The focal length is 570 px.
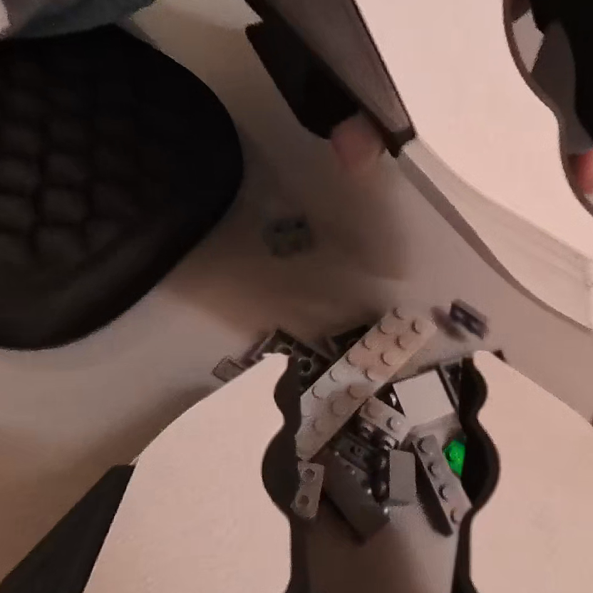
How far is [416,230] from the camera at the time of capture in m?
0.231

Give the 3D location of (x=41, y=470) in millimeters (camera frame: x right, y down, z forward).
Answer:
(-77, 56, 186)

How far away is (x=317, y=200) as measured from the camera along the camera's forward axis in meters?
0.240

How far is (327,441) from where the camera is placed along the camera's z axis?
173mm

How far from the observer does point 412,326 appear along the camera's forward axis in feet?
0.629

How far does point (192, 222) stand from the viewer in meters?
0.218

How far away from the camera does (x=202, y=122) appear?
23.6 cm

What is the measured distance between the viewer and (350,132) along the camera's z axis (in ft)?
0.434

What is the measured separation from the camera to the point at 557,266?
106 millimetres

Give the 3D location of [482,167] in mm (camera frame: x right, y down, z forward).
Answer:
(34, -22, 103)

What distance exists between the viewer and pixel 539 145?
0.335 ft
